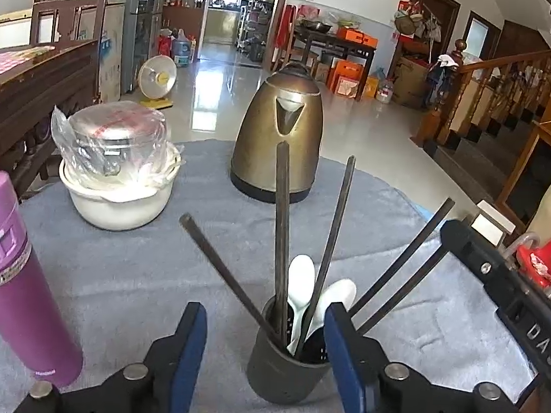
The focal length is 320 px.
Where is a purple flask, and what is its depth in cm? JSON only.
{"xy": [36, 328], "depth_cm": 20.0}
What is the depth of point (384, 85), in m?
4.139
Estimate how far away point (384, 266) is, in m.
0.493
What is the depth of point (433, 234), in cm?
58.7
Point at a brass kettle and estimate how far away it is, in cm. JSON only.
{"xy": [285, 109], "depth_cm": 47.4}
